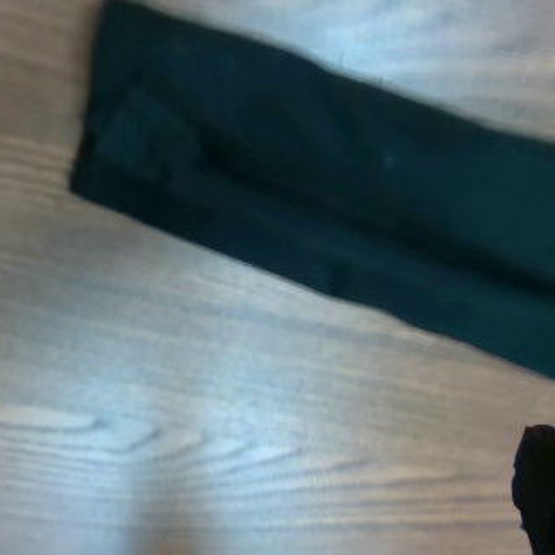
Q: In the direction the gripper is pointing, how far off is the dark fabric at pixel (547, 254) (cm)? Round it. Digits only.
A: 23
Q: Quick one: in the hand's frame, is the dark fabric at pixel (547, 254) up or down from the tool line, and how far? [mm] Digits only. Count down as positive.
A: 78
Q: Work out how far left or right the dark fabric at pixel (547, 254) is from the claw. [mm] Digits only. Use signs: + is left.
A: -177
